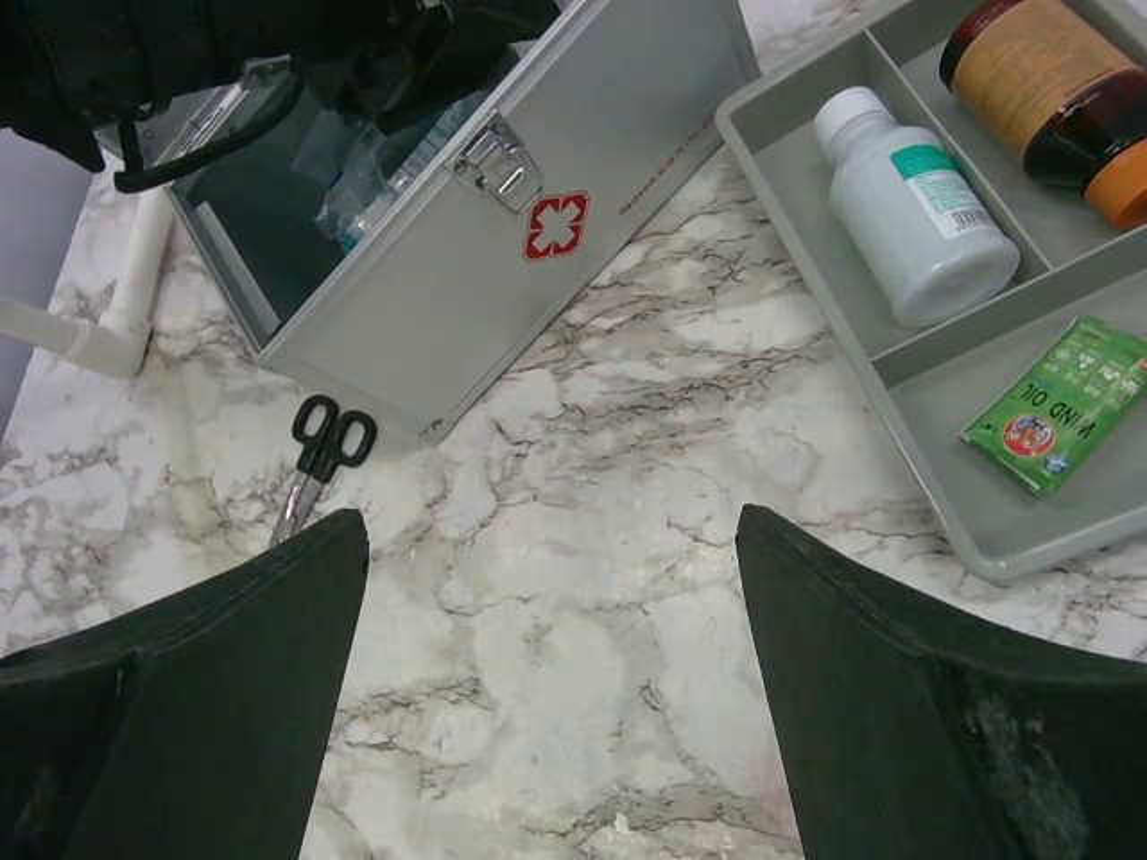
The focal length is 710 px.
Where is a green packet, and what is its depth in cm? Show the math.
Pixel: (1058, 404)
Edge pixels: (1033, 368), (1103, 438)
Size in pixels = √((1103 − 1033)² + (438 − 368)²) = 99 px
Physical size ≈ 3.1 cm
Depth = focal length × physical size / size in pixels = 710 × 3.1 / 99 = 22.2 cm
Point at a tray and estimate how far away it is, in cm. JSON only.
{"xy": [941, 404], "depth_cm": 27.5}
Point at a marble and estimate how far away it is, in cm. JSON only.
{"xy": [552, 520], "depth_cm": 34.0}
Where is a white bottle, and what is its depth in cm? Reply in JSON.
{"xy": [905, 206], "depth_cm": 25.7}
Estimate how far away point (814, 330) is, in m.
0.308
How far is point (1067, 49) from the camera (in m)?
0.248
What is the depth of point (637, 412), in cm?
33.5
